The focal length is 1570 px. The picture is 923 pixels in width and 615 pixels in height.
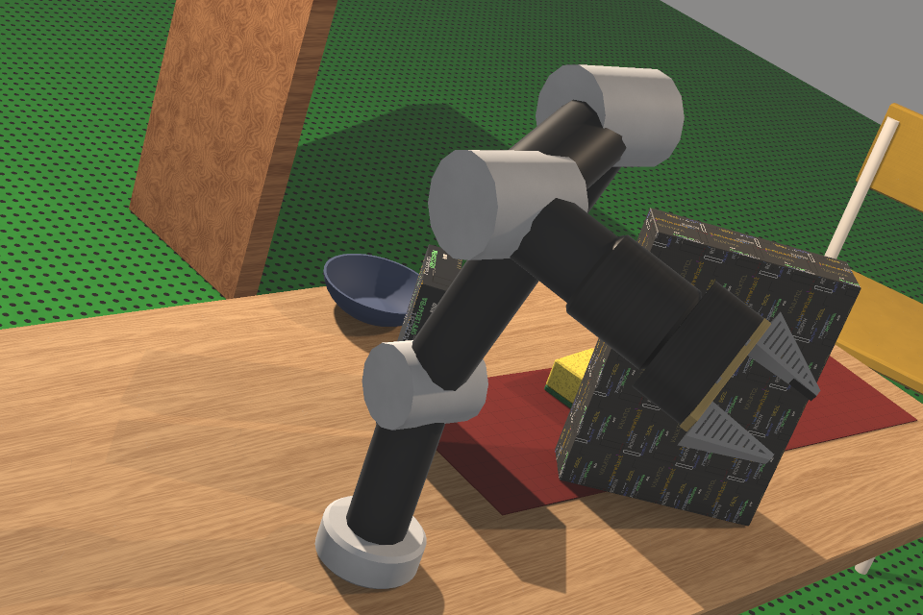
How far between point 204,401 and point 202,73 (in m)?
2.13

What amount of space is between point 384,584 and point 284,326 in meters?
0.43

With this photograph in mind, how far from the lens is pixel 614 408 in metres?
1.52

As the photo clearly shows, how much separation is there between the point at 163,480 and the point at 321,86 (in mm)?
3656

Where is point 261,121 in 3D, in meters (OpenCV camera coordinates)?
(-0.432, -0.401, 3.376)

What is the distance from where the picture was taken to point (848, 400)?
1.92 m

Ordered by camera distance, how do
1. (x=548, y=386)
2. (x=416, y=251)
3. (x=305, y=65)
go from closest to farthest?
1. (x=548, y=386)
2. (x=305, y=65)
3. (x=416, y=251)

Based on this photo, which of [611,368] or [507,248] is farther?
[611,368]

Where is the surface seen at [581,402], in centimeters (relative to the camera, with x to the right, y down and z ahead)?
(11.8, 9.4, 155.0)

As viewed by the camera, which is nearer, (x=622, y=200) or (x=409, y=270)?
(x=409, y=270)

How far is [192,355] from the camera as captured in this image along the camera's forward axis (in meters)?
1.56

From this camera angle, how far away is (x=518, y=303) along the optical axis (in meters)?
1.19

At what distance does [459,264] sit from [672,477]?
0.984 ft

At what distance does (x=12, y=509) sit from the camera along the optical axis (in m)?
1.27

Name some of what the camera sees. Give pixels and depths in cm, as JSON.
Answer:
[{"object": "bowl", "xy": [370, 287], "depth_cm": 178.6}]

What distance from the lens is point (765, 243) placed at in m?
1.49

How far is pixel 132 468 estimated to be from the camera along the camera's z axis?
4.483 ft

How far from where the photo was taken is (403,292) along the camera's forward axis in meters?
1.78
